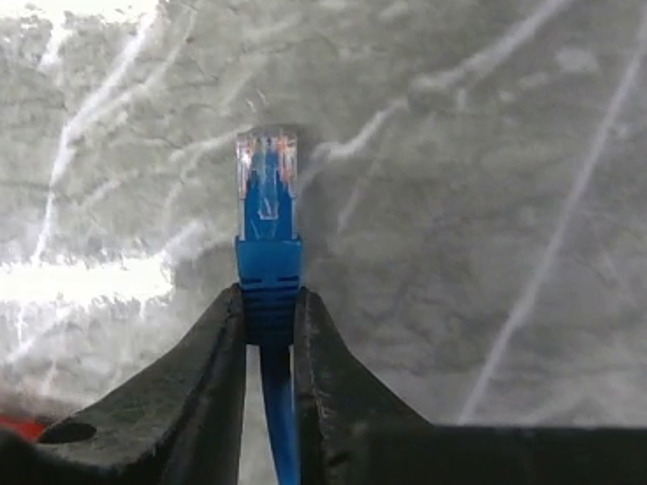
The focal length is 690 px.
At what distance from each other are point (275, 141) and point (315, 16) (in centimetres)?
2.6

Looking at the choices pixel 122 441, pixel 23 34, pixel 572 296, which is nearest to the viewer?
pixel 122 441

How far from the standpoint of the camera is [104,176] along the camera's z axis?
0.476 ft

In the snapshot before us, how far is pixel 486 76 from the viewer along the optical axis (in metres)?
0.144

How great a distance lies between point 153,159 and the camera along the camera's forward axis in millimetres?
145

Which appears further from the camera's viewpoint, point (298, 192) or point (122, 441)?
point (298, 192)

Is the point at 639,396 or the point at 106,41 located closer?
the point at 106,41

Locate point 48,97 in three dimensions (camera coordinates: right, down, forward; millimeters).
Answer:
(-57, -30, 140)

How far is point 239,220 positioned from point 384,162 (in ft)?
0.110

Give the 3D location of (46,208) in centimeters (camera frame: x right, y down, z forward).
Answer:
(-6.0, -0.7, 14.6)

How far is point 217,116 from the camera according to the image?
0.469 feet

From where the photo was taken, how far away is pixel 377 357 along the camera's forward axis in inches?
6.35

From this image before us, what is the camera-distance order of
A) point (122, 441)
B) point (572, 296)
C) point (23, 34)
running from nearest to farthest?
point (122, 441)
point (23, 34)
point (572, 296)

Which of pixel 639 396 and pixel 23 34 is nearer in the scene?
pixel 23 34

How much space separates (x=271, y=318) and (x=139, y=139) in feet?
0.153

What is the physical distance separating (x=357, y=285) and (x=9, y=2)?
9.3cm

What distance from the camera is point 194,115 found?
143mm

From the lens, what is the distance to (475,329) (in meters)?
0.161

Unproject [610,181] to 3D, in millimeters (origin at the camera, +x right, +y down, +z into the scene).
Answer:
(62, -13, 152)

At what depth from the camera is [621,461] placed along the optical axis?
0.034 metres

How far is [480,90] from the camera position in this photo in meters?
0.145

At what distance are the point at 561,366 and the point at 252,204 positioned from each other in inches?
3.28

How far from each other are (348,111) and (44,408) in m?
0.098
